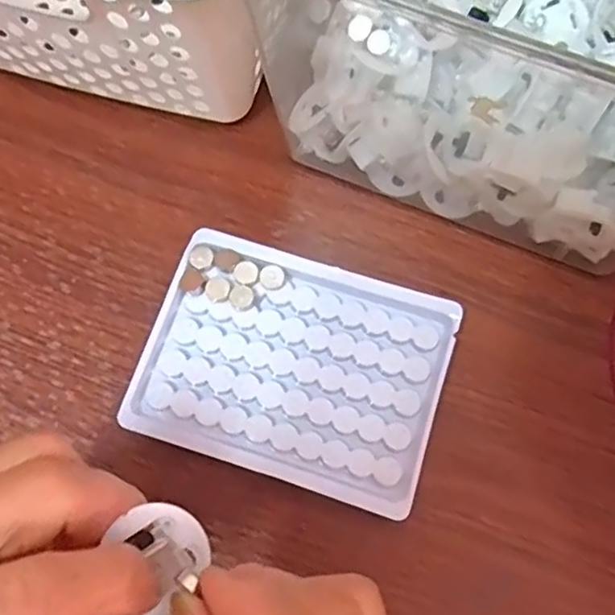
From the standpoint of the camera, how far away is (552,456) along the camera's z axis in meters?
0.288

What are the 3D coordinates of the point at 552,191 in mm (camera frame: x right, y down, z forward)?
(105, -50, 274)

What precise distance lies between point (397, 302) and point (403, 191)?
6.4cm

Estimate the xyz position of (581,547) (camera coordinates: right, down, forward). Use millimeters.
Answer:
(119, 104, 277)

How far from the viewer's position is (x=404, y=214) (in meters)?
0.327

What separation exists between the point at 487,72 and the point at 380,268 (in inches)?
4.09

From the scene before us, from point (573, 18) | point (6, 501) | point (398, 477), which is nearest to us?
point (6, 501)

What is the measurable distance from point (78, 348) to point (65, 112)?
0.131 meters

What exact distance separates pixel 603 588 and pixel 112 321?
25.0cm

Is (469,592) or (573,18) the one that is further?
(573,18)

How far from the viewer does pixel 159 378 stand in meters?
0.286

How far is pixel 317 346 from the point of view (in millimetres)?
287

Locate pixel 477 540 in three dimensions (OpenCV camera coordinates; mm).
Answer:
(74, 101, 277)

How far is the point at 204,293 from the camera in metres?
0.292

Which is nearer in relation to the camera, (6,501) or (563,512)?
(6,501)

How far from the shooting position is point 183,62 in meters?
0.280

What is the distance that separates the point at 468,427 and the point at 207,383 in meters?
0.120

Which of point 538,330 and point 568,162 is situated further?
point 538,330

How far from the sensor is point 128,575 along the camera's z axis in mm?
169

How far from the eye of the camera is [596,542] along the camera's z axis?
0.909 feet

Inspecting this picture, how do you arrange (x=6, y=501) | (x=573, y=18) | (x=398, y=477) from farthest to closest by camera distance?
(x=573, y=18)
(x=398, y=477)
(x=6, y=501)

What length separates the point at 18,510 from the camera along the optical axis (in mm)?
171

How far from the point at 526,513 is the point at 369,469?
2.91 inches
